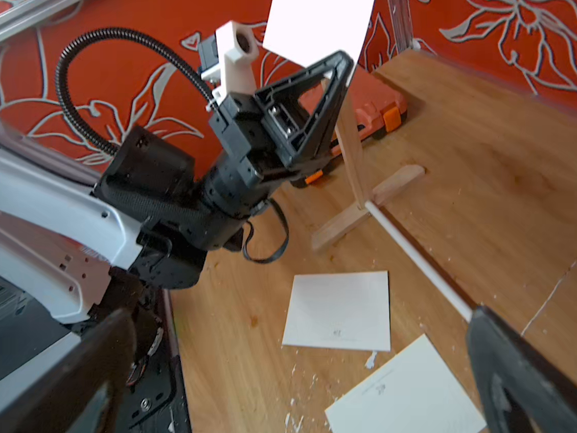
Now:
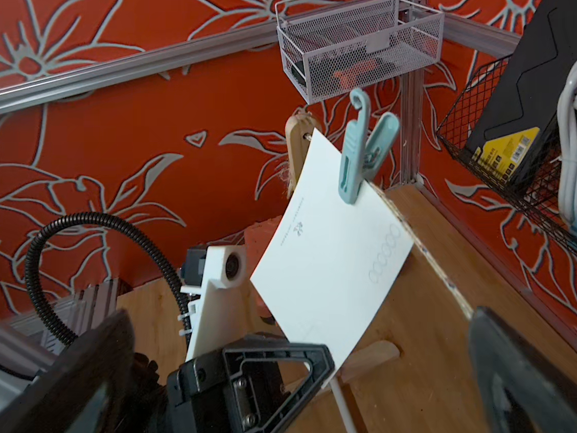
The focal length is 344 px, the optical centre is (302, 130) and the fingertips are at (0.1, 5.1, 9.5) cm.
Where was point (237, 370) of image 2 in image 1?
[269, 100]
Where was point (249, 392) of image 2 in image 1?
[284, 116]
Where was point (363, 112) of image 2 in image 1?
out of view
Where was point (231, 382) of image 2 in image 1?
[266, 111]
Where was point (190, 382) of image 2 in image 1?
[230, 109]
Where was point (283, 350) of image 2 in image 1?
[305, 70]
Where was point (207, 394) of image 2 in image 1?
[248, 121]
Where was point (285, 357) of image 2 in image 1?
[307, 75]
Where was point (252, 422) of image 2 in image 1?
[292, 131]
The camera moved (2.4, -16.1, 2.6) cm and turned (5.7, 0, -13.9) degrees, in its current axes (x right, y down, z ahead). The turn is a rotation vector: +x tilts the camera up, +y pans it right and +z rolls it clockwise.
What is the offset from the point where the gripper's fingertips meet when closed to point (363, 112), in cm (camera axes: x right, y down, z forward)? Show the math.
Match in image 1: out of view, so can't triangulate
Depth by eye: about 16.4 cm
Right of the camera = (x - centre x) * depth / focal length = (363 - 302) * 16.4 / 344 = 2.9 cm
Down from the camera = (y - centre y) * depth / focal length = (112 - 130) * 16.4 / 344 = -0.9 cm
Offset = (right, down, depth) - fingertips = (2.9, -0.9, 16.4) - (0.1, 5.1, 9.5) = (2.8, -6.0, 6.9) cm
Between the fingers? no
